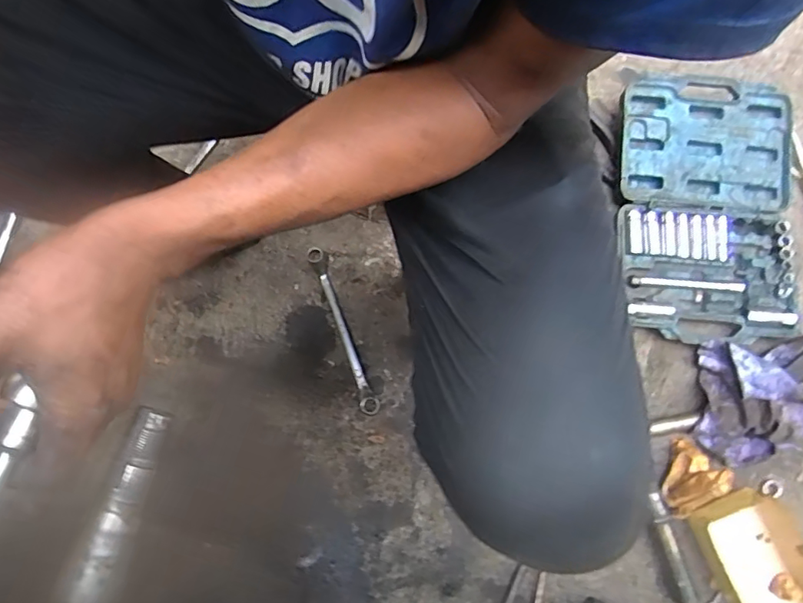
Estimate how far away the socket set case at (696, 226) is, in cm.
72.7
